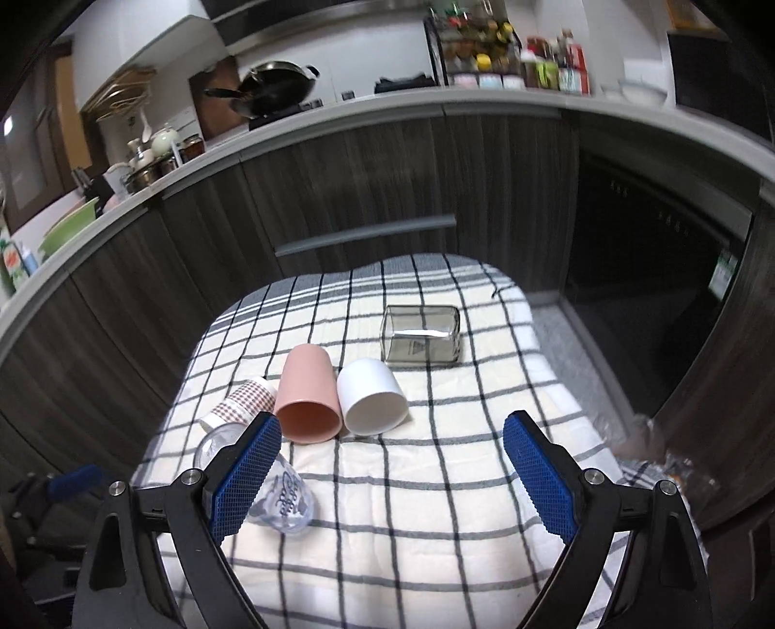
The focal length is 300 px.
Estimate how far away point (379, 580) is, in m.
0.193
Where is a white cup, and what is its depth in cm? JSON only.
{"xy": [372, 400], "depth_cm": 28.1}
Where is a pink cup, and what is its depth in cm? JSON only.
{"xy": [308, 411], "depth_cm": 31.9}
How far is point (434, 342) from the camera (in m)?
0.366
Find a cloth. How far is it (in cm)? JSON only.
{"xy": [426, 529], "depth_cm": 22.6}
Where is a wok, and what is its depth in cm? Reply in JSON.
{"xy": [278, 88], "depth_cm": 67.9}
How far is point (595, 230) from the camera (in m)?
0.684
